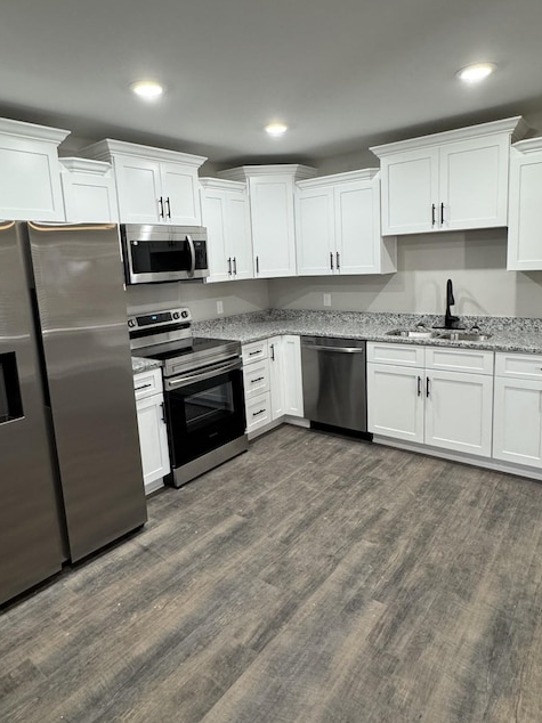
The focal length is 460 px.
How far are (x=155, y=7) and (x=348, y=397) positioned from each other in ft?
10.0

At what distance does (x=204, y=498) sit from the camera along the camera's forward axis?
10.5 feet

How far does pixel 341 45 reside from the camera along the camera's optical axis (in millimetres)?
2049

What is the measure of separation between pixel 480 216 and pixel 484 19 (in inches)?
63.3

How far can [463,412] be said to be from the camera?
3.41 metres

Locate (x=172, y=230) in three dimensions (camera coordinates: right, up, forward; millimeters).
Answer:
(-748, 999, 3390)

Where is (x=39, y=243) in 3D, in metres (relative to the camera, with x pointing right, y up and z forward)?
(-1.14, 0.58, 2.18)

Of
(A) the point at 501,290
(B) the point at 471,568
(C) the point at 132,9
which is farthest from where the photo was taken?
(A) the point at 501,290

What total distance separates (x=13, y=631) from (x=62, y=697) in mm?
504

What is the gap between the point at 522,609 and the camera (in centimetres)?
215

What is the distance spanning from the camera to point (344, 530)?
9.10ft

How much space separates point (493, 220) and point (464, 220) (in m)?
0.20

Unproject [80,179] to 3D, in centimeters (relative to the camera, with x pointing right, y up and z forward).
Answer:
(-125, 120, 289)

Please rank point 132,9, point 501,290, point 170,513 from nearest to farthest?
1. point 132,9
2. point 170,513
3. point 501,290

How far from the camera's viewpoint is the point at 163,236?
333 centimetres

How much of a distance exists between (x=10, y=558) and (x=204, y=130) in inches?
116

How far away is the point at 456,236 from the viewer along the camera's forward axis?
376 cm

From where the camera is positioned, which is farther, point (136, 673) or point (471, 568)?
point (471, 568)

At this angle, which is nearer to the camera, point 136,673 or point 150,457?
point 136,673

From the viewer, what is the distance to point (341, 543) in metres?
2.66

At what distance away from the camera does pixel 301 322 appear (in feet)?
15.6

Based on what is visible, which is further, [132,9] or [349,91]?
[349,91]

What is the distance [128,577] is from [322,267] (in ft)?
9.72
